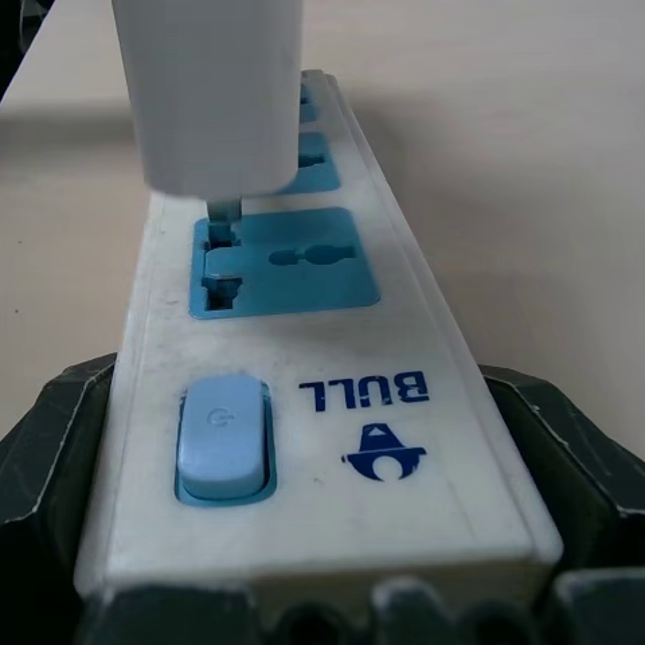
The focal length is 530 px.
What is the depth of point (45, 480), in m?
0.061
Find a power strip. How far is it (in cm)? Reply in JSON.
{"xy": [293, 337], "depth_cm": 8.0}
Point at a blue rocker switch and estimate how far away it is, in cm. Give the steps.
Pixel: (223, 437)
Opposite edges: (178, 438), (269, 438)
Size in pixels = 269 - 178 = 91 px
Physical size: about 1.1 cm
Depth = focal length * physical size / size in pixels = 530 * 1.1 / 91 = 6.4 cm
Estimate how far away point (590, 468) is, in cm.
6.1
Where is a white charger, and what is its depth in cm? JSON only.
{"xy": [212, 88], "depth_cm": 6.5}
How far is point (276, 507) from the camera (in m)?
0.062
